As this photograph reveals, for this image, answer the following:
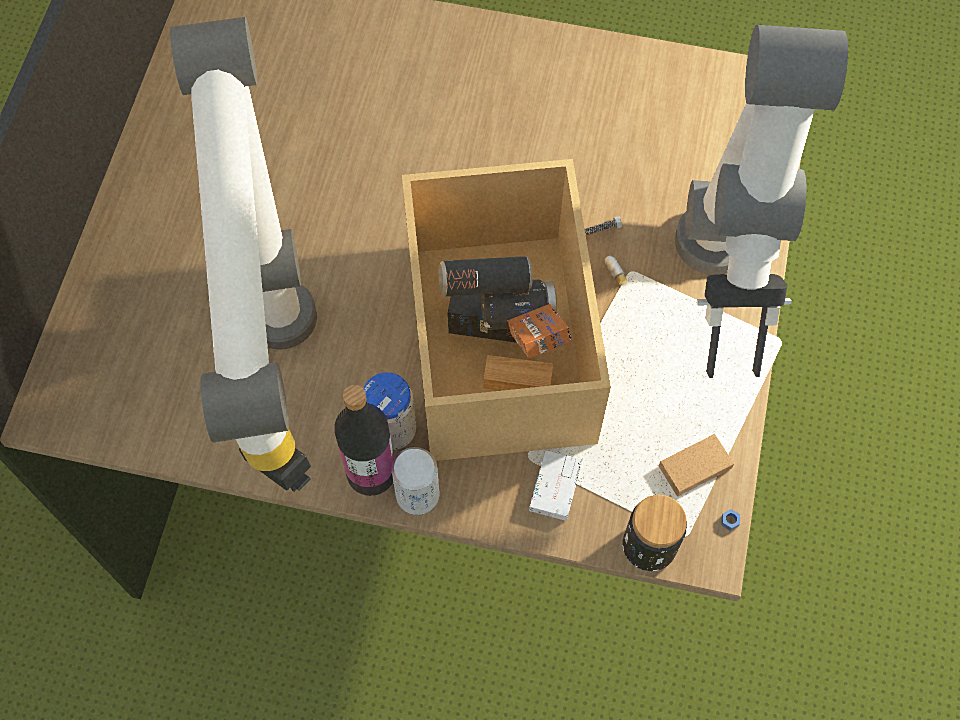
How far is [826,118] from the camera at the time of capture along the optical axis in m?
3.414

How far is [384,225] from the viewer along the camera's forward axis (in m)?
2.186

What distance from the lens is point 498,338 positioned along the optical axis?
208.6 centimetres

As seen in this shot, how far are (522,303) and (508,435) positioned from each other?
0.199 meters

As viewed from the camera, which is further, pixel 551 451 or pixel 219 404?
pixel 551 451

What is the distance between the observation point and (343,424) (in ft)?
5.905

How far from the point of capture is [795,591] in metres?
2.888

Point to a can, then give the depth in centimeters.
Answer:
[485,276], 191.6 centimeters

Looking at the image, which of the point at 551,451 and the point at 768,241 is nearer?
the point at 768,241

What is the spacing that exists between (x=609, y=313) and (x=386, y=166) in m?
0.466

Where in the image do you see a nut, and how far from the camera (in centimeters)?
(726,523), 195.6 centimeters

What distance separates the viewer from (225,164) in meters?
1.612

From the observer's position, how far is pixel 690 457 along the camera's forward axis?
1.988 metres

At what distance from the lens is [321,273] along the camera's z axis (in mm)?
2148

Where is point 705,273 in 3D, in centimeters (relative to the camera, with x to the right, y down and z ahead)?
(37.0, -14.2, 214.3)

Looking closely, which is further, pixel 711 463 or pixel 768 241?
pixel 711 463

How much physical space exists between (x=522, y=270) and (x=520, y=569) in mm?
1151

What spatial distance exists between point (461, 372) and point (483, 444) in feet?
0.496

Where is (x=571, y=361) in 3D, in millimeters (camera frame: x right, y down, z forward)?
(146, 2, 2077)
